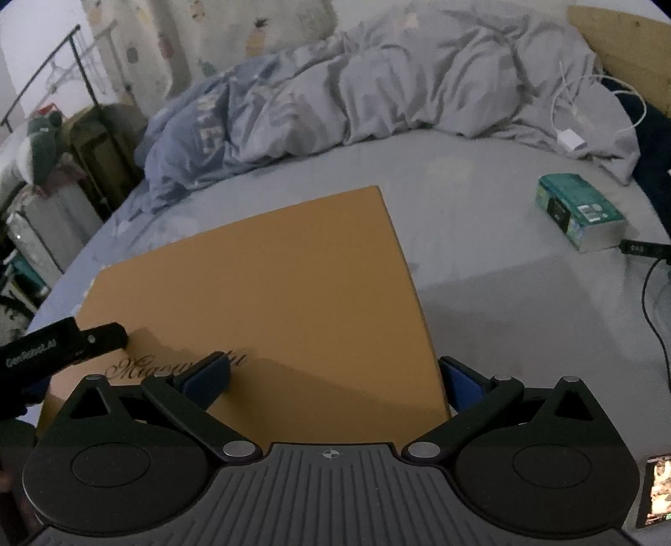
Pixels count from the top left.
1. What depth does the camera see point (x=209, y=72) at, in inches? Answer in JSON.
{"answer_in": 42.1}
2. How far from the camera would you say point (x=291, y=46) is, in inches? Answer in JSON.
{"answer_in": 37.4}
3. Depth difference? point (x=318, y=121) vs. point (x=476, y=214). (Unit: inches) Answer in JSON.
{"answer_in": 10.3}
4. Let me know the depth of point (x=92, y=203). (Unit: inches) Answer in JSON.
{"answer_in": 44.1}
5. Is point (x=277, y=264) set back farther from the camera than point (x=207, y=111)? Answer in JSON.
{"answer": false}
